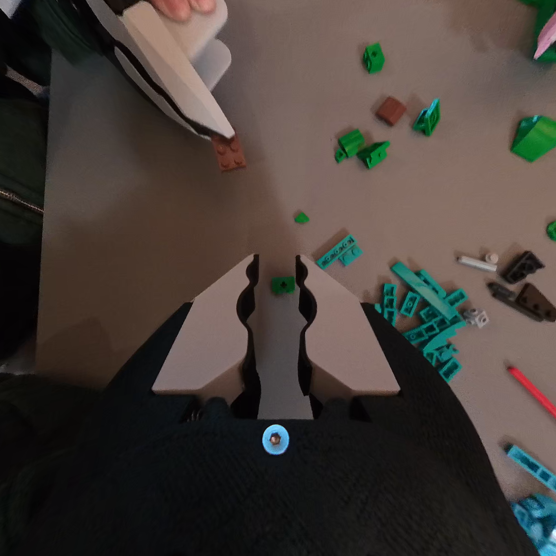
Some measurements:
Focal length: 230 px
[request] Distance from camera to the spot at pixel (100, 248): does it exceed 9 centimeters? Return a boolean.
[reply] True
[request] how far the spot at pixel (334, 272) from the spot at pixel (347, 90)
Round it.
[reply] 15 centimeters
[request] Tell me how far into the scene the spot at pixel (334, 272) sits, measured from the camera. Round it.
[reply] 17 centimeters
